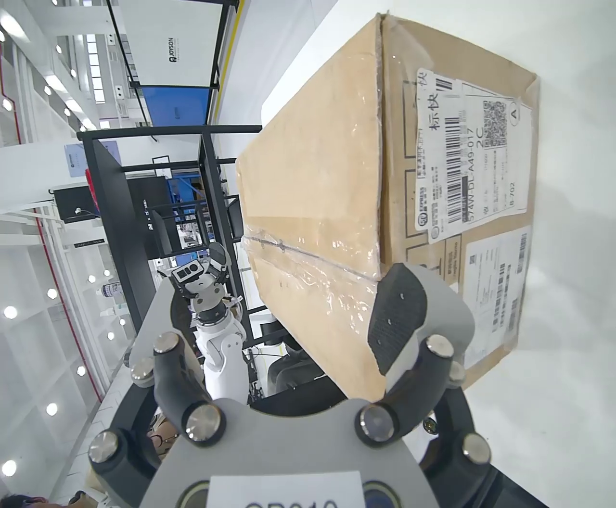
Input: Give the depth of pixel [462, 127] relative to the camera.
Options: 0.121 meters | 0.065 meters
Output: 0.121 meters
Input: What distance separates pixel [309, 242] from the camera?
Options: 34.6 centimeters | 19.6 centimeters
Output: 19.6 centimeters
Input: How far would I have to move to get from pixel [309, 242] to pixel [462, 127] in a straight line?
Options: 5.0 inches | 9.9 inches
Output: 5.0 inches
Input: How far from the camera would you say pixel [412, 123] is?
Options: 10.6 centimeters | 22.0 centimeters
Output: 10.6 centimeters
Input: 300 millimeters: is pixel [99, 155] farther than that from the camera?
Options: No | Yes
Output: Yes
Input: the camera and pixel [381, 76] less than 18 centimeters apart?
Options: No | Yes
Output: Yes
